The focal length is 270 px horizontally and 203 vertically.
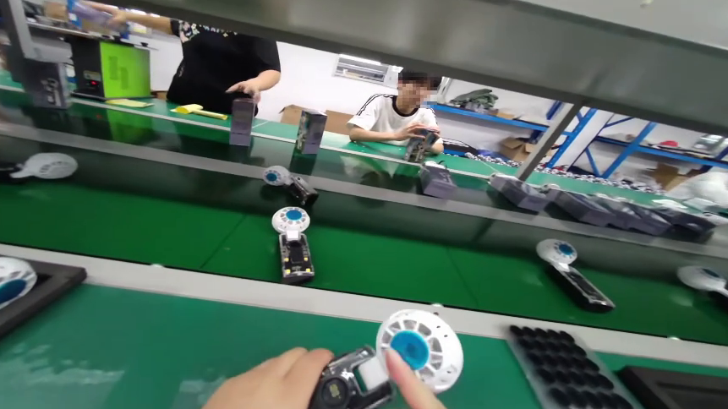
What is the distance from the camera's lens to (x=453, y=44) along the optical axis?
93.5cm

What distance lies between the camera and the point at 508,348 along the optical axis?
39.1 cm

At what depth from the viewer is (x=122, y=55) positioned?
0.943 meters

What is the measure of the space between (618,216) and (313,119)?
43.82 inches

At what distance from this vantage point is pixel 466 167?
1236 millimetres

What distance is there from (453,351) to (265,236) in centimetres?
34.3

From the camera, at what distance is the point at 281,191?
25.60 inches

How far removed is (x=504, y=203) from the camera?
0.985 meters

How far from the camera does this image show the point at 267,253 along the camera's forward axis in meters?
0.438

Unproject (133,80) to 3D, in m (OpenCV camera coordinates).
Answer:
(-1.063, -0.752, 1.057)

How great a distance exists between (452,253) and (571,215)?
0.661m

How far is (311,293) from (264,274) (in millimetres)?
76

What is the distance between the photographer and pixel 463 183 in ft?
3.671

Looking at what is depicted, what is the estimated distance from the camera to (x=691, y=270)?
0.682 metres

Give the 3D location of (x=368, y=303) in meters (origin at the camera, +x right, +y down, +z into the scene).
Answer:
(0.004, 0.171, 0.395)

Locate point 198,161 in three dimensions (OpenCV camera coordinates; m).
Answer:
(-0.445, -0.153, 0.676)
